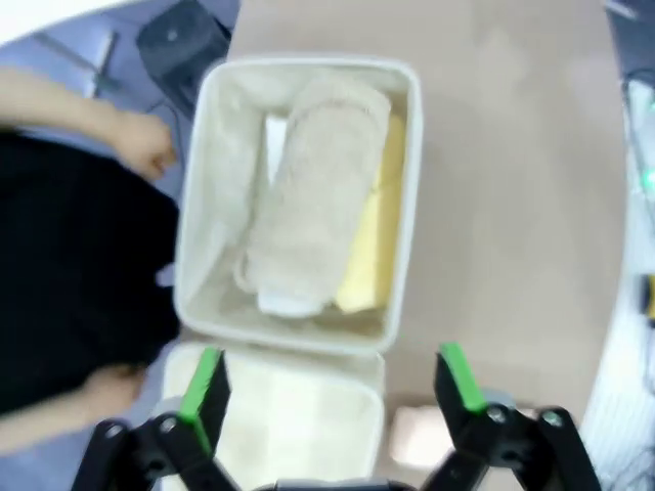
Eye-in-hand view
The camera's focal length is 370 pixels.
Prompt: Quick one: the tan terry-cloth towel roll located at (305, 222) wider than 3.5 cm?
[1] Yes
[2] No
Response: 1

Prompt: Going from the yellow towel located at (364, 288) to the tan terry-cloth towel roll located at (305, 222), what are the camera-frame left/right, up/down and forward/back distances?
[1] 5.5 cm to the right, 6.0 cm up and 6.5 cm back
[2] 5.5 cm to the right, 6.0 cm down and 6.5 cm back
[3] 5.5 cm to the left, 6.0 cm up and 6.5 cm back
[4] 5.5 cm to the left, 6.0 cm down and 6.5 cm back
Response: 3

